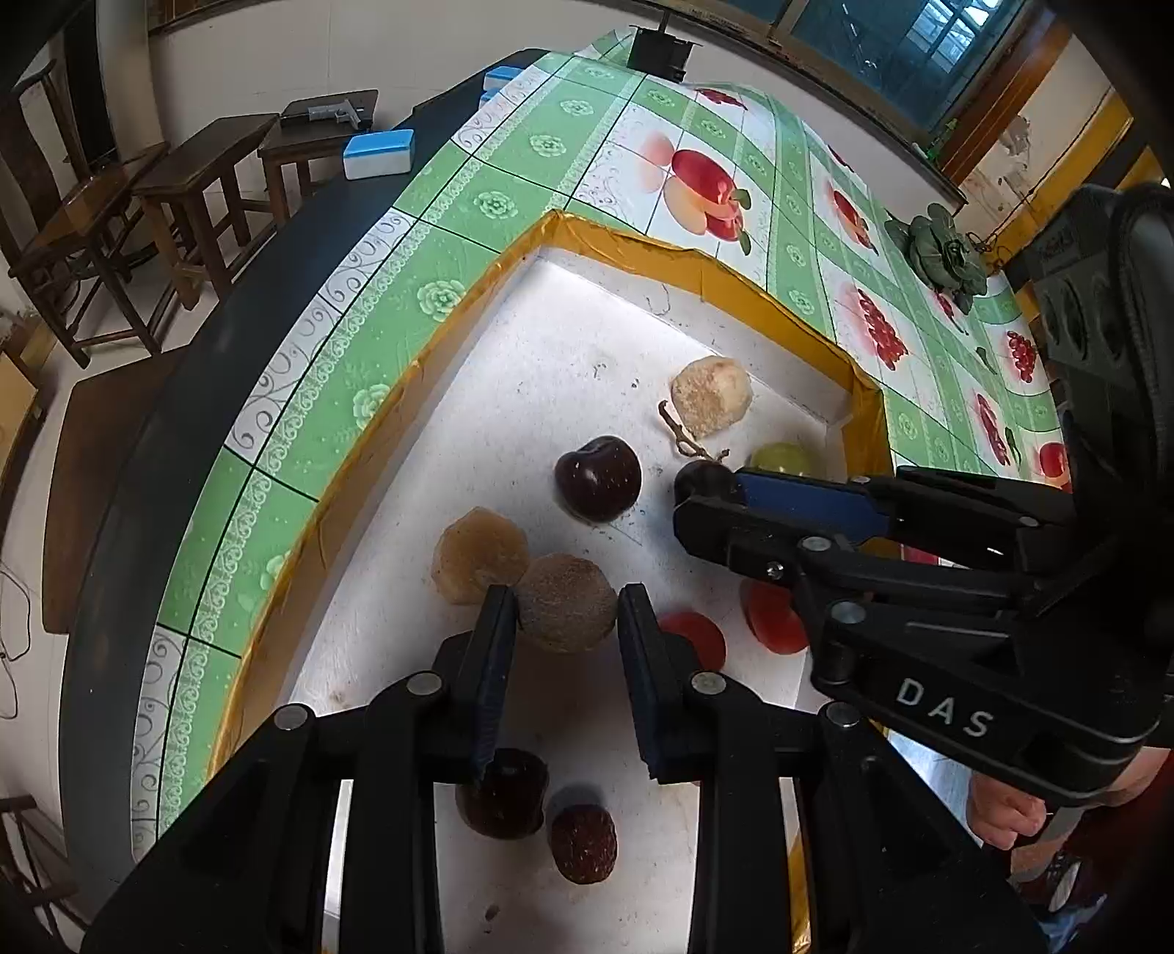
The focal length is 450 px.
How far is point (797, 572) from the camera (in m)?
0.10
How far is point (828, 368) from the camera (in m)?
0.19
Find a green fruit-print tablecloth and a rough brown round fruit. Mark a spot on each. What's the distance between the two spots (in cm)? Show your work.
Green fruit-print tablecloth: at (456, 199), depth ≈ 18.9 cm
Rough brown round fruit: at (566, 602), depth ≈ 11.9 cm
Gap across the image ≈ 18.1 cm
Depth gap = 18.9 - 11.9 = 7.0 cm
Total distance = √(gap across the image² + depth gap²) = √(18.1² + 7.0²) = 19.4 cm
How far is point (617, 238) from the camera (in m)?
0.18
